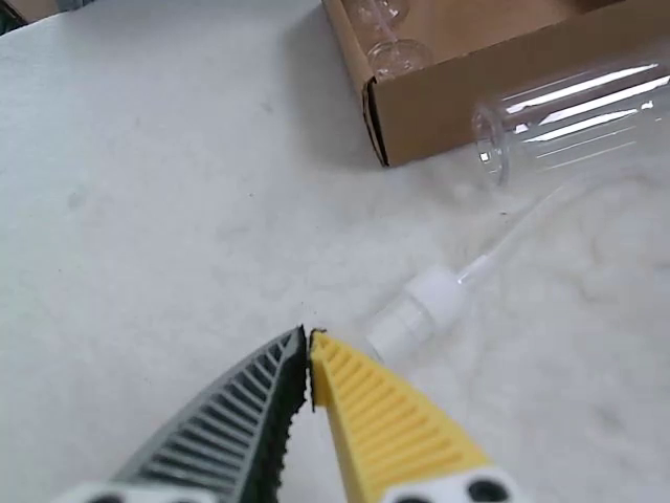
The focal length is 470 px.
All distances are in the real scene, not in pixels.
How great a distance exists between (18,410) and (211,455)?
185 mm

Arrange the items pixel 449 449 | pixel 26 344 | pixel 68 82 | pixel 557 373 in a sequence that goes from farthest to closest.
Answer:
pixel 68 82 → pixel 26 344 → pixel 557 373 → pixel 449 449

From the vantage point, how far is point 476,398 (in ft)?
0.553

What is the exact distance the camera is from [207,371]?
198 mm

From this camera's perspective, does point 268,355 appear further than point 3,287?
No

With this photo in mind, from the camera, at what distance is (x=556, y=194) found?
20.2 cm

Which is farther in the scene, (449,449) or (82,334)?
(82,334)

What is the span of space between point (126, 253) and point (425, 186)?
157 mm

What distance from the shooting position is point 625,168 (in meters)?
0.201

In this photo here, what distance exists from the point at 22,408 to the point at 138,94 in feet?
0.672

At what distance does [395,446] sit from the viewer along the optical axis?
8.9 cm

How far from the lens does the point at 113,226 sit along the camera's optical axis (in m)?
0.261

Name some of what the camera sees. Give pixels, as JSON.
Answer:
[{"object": "uncapped clear bottle", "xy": [571, 116]}]

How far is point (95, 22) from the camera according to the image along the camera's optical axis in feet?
1.249

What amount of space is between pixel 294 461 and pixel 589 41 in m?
0.204

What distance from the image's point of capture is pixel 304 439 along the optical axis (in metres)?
0.174

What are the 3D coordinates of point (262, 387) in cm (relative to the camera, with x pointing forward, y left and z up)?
(10.4, 1.6, -3.0)

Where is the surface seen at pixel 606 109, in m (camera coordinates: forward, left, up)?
(0.213, -0.122, 0.064)
